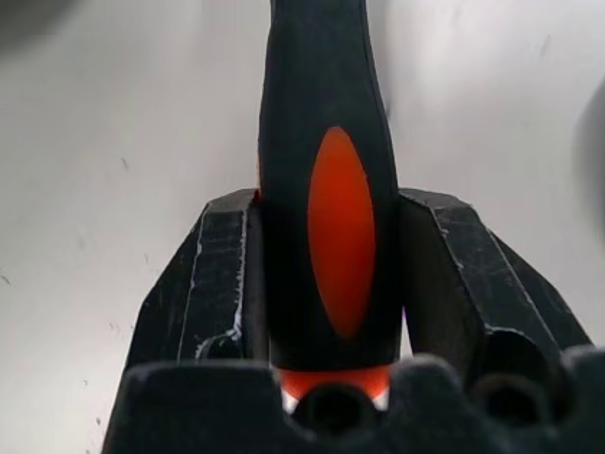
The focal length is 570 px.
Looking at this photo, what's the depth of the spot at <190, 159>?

0.103 m

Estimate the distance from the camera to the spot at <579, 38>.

0.125 m

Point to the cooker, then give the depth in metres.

can't see any cooker

